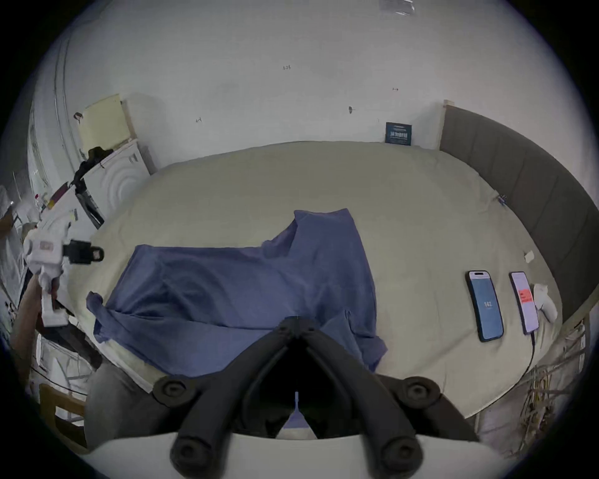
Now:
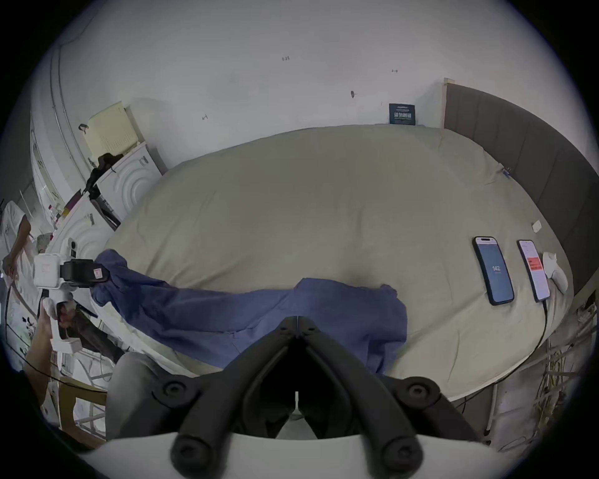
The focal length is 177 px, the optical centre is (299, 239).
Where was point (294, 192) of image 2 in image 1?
[282, 210]
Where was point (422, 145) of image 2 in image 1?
[418, 167]
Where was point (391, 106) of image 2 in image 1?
[388, 124]
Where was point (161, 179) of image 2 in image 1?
[149, 179]
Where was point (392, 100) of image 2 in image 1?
[389, 119]
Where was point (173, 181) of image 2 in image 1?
[162, 182]
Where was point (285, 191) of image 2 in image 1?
[273, 208]
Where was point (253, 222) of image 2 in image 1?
[236, 240]
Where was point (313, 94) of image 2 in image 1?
[311, 106]
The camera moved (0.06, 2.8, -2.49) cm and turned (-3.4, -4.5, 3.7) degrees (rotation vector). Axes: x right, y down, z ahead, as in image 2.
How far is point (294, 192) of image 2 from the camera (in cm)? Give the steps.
Same point in image 1: (282, 210)
Lens distortion: small
Corrected for the turn = (282, 210) rotated by (3.4, 4.5, -3.7) degrees = (294, 200)
Parallax in y = 200 - 192 = 8 px, too small to triangulate
Depth by eye ≈ 46.2 cm
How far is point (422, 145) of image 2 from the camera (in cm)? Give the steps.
Same point in image 1: (418, 167)
Lens distortion: too large to triangulate
Depth by eye ≈ 54.0 cm
